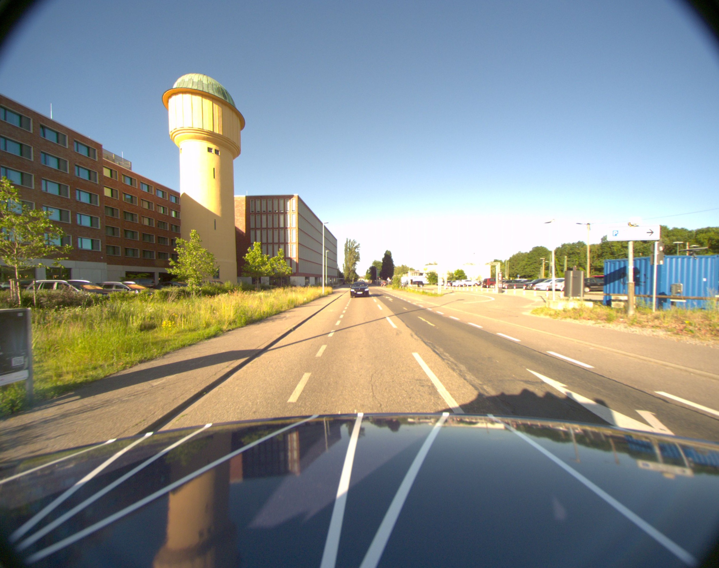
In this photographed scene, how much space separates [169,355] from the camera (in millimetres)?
5674

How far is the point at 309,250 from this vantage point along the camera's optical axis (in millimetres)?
66299

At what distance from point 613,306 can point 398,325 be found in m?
10.5

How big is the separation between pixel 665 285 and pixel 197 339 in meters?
17.0

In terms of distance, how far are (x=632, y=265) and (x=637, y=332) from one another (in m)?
6.06

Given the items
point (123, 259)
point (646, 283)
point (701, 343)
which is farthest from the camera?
point (123, 259)

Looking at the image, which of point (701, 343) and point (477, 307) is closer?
point (701, 343)

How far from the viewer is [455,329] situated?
842cm

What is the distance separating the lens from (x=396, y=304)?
57.6 ft

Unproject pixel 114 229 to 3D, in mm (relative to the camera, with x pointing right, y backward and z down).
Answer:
(-45451, -46583, -10519)

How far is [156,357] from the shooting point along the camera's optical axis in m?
5.27

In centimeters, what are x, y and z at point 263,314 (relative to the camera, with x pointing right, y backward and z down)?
(-435, -1121, 123)

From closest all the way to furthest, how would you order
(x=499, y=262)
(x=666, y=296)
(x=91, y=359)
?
(x=91, y=359), (x=666, y=296), (x=499, y=262)

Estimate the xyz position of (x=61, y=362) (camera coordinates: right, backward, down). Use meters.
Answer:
(-5.40, -4.56, 1.37)

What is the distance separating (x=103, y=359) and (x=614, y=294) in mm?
17175

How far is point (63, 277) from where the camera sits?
30.1 meters

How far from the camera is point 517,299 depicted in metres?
19.2

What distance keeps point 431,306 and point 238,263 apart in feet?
172

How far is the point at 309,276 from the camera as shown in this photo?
223 feet

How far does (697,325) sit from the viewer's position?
696cm

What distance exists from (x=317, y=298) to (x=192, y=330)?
17.1 metres

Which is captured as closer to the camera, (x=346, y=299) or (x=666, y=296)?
(x=666, y=296)

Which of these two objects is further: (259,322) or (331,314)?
(331,314)
